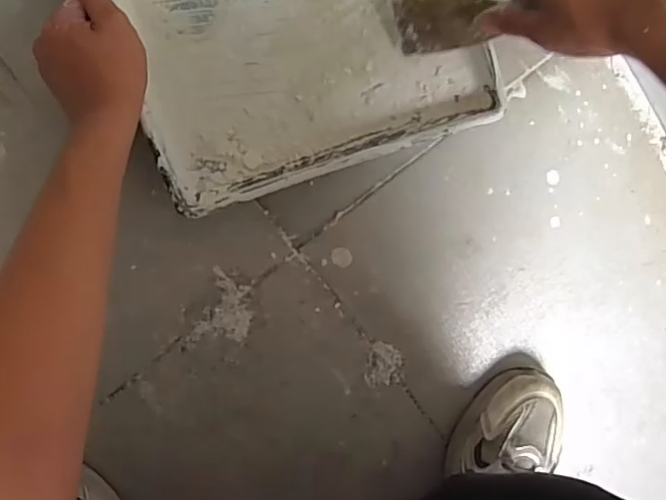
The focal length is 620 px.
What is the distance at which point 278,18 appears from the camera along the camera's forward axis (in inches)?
18.48

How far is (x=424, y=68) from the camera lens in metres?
0.487

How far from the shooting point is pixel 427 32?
1.479 ft

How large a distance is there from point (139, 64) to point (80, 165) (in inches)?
3.76

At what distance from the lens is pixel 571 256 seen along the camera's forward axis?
56.0 centimetres

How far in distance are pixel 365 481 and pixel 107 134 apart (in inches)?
16.57

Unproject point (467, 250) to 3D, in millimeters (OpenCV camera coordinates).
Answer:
(122, -2, 547)

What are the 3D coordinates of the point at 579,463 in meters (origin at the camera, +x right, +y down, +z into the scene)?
(0.282, 0.226, 0.615)

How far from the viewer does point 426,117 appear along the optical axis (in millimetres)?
494

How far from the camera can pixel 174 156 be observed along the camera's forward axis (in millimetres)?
483

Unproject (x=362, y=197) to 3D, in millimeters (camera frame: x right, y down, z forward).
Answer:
(25, -45, 527)

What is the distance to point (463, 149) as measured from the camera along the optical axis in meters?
0.529

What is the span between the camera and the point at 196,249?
52.2 cm

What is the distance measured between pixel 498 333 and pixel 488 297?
0.038m

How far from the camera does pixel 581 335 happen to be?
579mm
